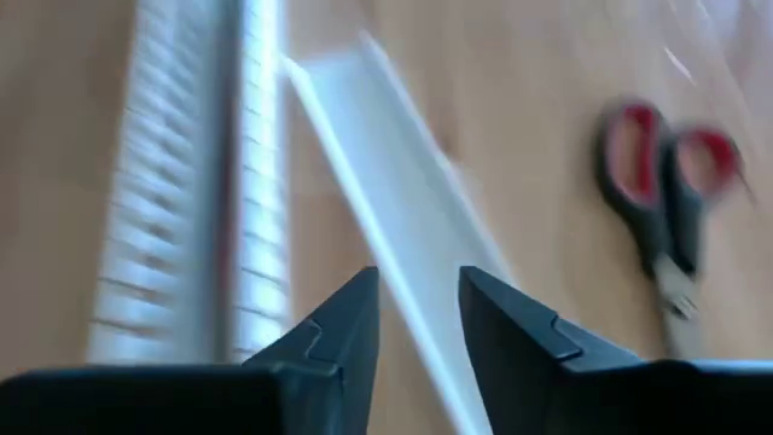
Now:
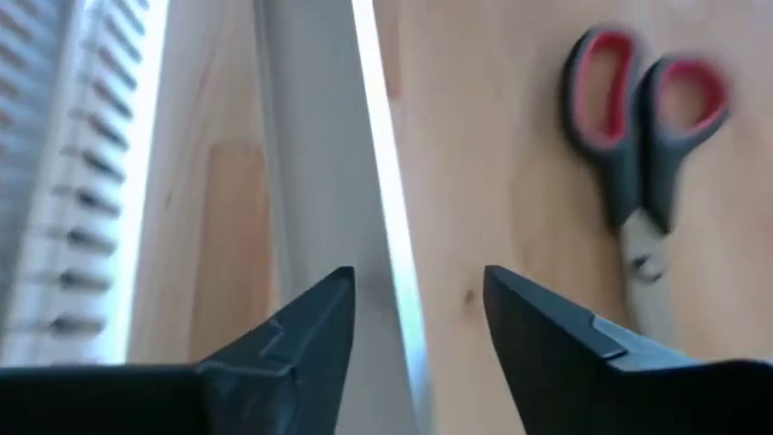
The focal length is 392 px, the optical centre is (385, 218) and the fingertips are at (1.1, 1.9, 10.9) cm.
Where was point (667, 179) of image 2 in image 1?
[692, 232]
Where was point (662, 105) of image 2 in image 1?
[682, 169]
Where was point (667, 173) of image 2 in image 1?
[691, 226]
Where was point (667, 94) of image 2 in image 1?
[685, 160]
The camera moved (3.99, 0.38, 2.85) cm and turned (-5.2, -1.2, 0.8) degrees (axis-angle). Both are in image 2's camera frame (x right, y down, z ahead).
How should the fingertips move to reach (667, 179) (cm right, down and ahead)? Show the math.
In image 1: (692, 232)
Lens distortion: small
Corrected for the turn = (692, 232) rotated by (5.2, 1.2, -0.8) degrees = (706, 192)
Shift in x = 706 - 667 = 39 px
Pixels from centre = 706 - 385 = 321 px
Depth = (focal length × move right - pixels from centre × move ahead) / shift = (392 × 3.99 - 321 × 2.85) / 39 = (1564.08 - 914.85) / 39 = 649.23 / 39 = 16.6 cm
Right of the camera = (x - centre x) × depth / focal length = (667 - 385) × 16.6 / 392 = 11.9 cm
Down from the camera = (y - centre y) × depth / focal length = (179 - 218) × 16.6 / 392 = -1.7 cm
Offset = (right, down, depth) - fingertips = (11.9, -1.7, 16.6) - (1.1, 1.9, 10.9) = (10.8, -3.6, 5.7) cm
Is that point where the fingertips would close? no
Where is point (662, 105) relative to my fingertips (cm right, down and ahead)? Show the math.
In image 1: (682, 169)
Lens distortion: small
Corrected for the turn = (682, 169) rotated by (5.2, 1.2, -0.8) degrees = (699, 127)
Shift in x = 699 - 662 = 37 px
Pixels from centre = 699 - 385 = 314 px
Depth = (focal length × move right - pixels from centre × move ahead) / shift = (392 × 3.99 - 314 × 2.85) / 37 = (1564.08 - 894.9) / 37 = 669.18 / 37 = 18.1 cm
Right of the camera ≈ 13.0 cm
Down from the camera ≈ -5.3 cm
Offset = (right, down, depth) - fingertips = (13.0, -5.3, 18.1) - (1.1, 1.9, 10.9) = (11.9, -7.2, 7.2) cm
Is that point where the fingertips would close? no
